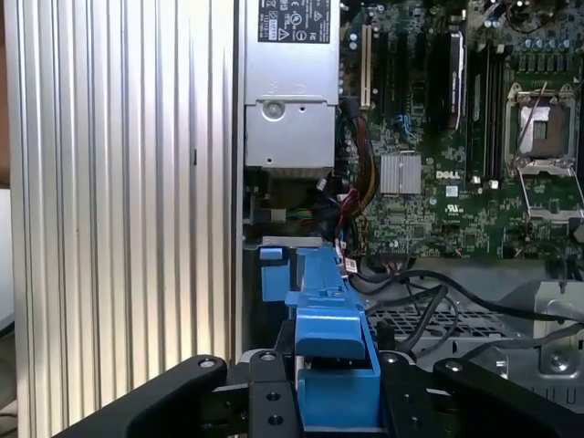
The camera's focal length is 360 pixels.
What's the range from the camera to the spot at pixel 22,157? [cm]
41.5 cm
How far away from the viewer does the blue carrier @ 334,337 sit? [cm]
10.4 cm
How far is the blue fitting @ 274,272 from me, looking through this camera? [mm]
266 mm
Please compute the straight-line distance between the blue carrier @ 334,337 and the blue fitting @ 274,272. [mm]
165 mm
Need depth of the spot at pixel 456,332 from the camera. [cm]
34.0 cm
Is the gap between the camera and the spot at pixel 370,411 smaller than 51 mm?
no
